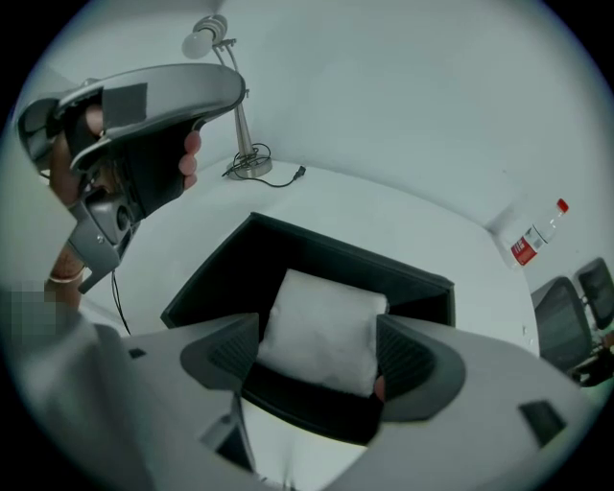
depth to the white tissue pack at [320, 321] (inches)	4.1
sensor-to-open black box at [370, 262] distance (inches)	4.3
lens-to-spot at pixel [362, 219] distance (inches)	11.0
depth order the spot at pixel [405, 196] vs the spot at pixel [342, 325] - farther	spot at pixel [405, 196]
d(the spot at pixel [342, 325], the open black box at [370, 262]) (inches)	2.1
range to the spot at pixel [335, 373] (inches)	3.8
